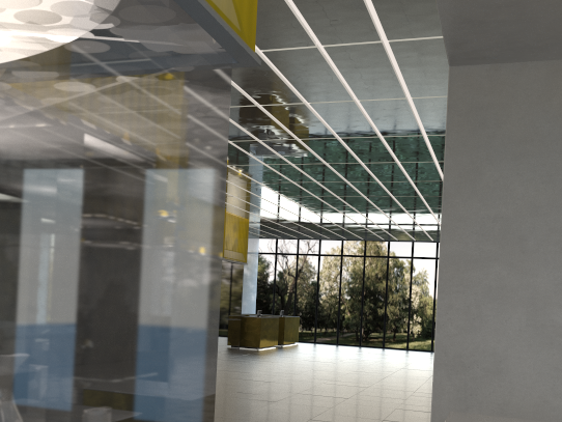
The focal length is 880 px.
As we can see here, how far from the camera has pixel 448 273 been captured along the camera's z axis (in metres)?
12.2

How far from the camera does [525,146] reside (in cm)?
1216

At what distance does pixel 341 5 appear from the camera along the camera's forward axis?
11.6m

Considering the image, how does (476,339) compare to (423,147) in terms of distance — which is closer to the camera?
(476,339)

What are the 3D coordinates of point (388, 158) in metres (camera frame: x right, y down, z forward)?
(2.47, -1.24, 23.27)

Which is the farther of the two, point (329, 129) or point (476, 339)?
point (329, 129)

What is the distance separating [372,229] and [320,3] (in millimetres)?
33458

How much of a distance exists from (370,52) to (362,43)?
1.50ft

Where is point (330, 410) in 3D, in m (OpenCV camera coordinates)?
(1.02, 4.27, 19.62)

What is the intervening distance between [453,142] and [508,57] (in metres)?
1.15

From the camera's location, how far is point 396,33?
1286cm

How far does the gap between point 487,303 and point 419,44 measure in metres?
3.75

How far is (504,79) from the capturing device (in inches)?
484

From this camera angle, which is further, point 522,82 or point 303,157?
point 303,157

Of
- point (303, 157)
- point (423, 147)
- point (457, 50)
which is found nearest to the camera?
point (457, 50)

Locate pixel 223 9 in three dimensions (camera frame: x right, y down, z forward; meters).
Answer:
(-0.35, -1.21, 5.57)

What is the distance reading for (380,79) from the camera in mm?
15352

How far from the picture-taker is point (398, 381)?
29090 millimetres

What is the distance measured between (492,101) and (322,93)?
14.8 feet

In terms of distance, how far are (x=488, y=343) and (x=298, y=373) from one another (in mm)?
17474

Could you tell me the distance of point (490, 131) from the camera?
1227cm

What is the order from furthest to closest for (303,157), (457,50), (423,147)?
(303,157) > (423,147) > (457,50)

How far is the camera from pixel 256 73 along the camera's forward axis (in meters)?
14.9
